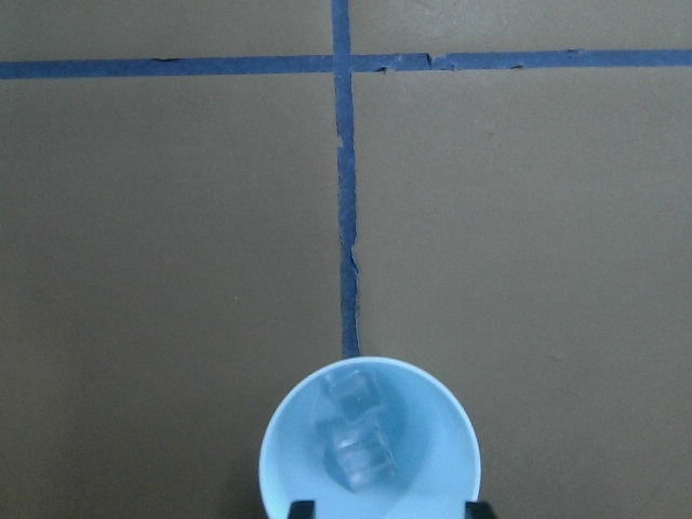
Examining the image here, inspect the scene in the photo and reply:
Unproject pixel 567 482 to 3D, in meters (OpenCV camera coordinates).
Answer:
(0.112, 0.115, 0.255)

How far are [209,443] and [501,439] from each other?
14.8cm

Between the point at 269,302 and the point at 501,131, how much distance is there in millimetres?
155

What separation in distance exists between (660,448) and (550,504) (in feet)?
0.213

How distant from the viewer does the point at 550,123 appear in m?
0.274

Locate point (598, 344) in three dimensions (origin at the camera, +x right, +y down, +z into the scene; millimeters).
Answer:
(132, 46, 263)

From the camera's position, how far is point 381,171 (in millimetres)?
268

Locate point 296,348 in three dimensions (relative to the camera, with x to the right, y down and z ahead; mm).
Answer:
(-26, 47, 257)

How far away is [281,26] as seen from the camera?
274 millimetres

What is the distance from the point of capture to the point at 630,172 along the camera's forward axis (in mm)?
273

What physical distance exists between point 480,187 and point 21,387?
0.845 ft

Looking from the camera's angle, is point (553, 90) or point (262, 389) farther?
point (553, 90)

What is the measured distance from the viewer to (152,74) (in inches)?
10.56

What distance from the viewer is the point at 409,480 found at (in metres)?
0.227

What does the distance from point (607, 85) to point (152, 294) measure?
0.270 meters

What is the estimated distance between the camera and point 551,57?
27.8 cm

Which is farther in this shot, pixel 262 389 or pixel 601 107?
pixel 601 107

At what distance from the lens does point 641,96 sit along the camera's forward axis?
0.277 metres

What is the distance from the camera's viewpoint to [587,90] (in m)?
0.276

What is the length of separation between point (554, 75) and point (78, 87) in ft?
0.848

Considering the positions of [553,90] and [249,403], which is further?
[553,90]
